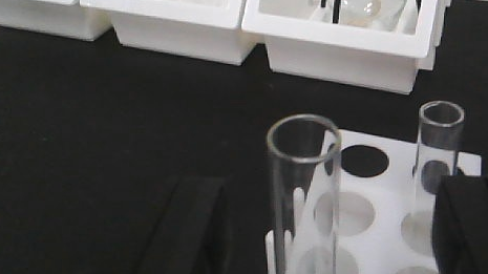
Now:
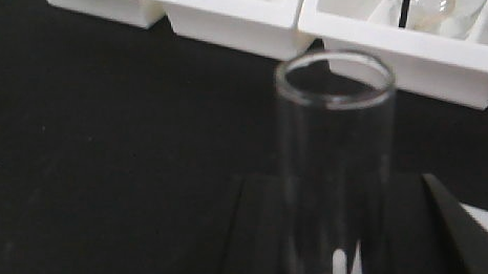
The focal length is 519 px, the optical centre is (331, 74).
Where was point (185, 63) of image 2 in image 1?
[133, 69]
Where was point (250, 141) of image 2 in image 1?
[201, 131]
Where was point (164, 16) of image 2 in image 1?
[110, 28]
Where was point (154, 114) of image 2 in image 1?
[107, 114]
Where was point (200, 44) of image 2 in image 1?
[147, 52]
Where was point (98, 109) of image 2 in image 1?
[50, 112]
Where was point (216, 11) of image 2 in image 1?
[164, 16]
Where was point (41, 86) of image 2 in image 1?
out of view
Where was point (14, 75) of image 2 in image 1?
out of view
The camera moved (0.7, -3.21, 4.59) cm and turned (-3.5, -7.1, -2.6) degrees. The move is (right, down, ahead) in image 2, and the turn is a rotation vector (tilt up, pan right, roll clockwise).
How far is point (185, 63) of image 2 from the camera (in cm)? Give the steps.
In image 1: (133, 69)
Lens distortion: small
Corrected for the turn = (133, 69) rotated by (3.5, 7.1, 2.6) degrees = (204, 31)
Parallax in y = 31 - 63 = -32 px
Pixels from centre = 31 - 74 = -43 px
Depth = (focal length * move down - pixels from centre * move ahead) / parallax = (519 * (-3.21) - (-43) * 4.59) / (-32) = (-1665.99 - (-197.37)) / (-32) = -1468.62 / (-32) = 45.9 cm
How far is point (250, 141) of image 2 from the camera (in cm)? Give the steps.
In image 1: (201, 131)
Lens distortion: small
Corrected for the turn = (201, 131) rotated by (3.5, 7.1, 2.6) degrees = (266, 94)
Parallax in y = 94 - 141 = -47 px
Pixels from centre = 94 - 74 = 20 px
Depth = (focal length * move down - pixels from centre * move ahead) / parallax = (519 * (-3.21) - 20 * 4.59) / (-47) = (-1665.99 - 91.8) / (-47) = -1757.79 / (-47) = 37.4 cm
